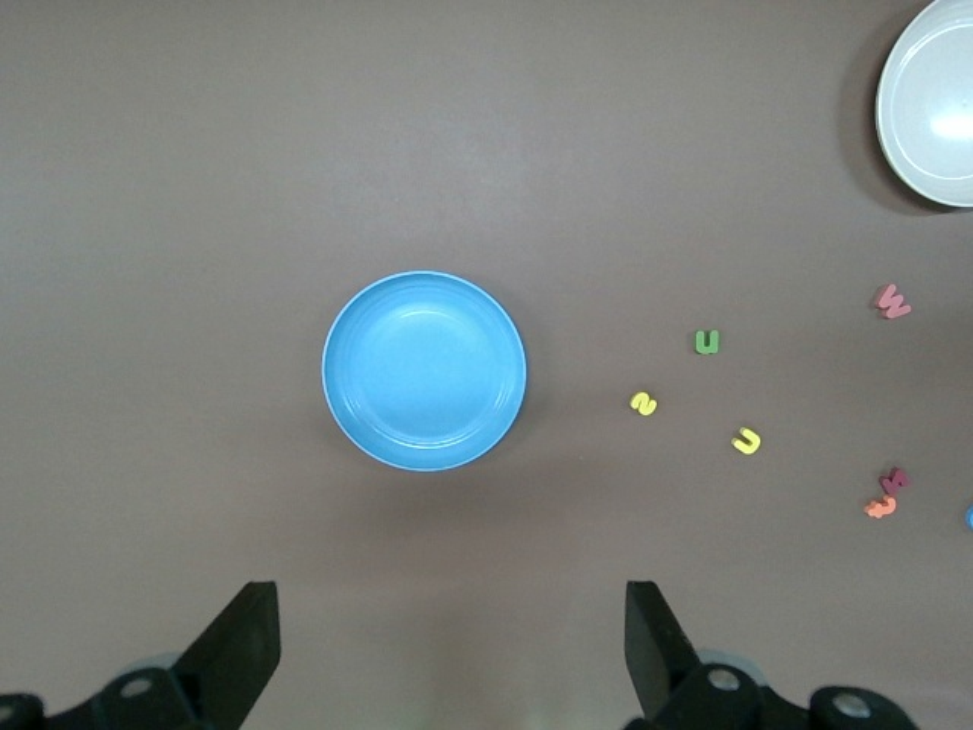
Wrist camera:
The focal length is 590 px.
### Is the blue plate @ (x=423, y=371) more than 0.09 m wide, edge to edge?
Yes

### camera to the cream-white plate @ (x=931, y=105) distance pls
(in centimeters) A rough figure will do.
56 cm

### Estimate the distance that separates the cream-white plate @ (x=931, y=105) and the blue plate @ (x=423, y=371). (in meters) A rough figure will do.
0.55 m

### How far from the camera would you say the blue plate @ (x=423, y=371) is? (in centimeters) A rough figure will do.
59 cm

